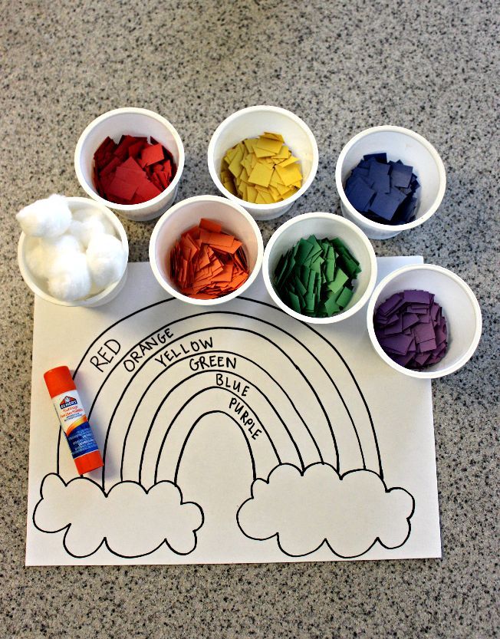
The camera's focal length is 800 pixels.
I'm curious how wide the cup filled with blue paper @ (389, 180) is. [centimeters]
7.2 cm
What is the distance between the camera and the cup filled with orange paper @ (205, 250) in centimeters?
50.6 cm
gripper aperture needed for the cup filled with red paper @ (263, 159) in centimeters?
7.1 cm
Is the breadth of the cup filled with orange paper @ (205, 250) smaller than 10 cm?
yes
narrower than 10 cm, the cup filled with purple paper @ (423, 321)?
yes
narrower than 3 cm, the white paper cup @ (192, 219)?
no
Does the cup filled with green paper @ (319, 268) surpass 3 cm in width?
yes
